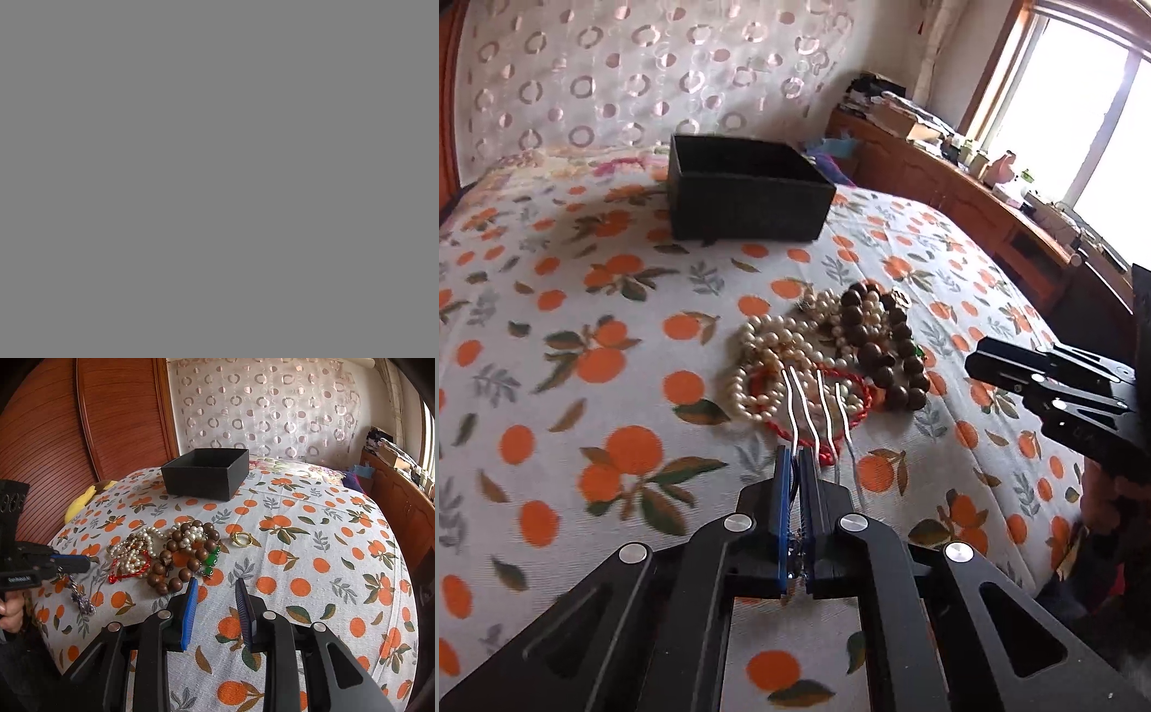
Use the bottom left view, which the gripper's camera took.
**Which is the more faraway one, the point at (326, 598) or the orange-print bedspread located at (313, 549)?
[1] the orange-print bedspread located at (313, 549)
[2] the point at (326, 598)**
[1] the orange-print bedspread located at (313, 549)

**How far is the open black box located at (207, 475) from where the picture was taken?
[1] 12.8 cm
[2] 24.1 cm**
[2] 24.1 cm

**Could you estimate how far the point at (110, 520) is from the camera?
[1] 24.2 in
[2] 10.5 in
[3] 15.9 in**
[2] 10.5 in

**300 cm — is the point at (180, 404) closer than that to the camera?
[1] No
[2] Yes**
[2] Yes

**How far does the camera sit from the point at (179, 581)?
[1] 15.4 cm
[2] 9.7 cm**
[1] 15.4 cm

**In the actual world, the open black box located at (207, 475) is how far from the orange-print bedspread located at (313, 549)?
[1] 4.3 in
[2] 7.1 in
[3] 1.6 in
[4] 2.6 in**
[2] 7.1 in

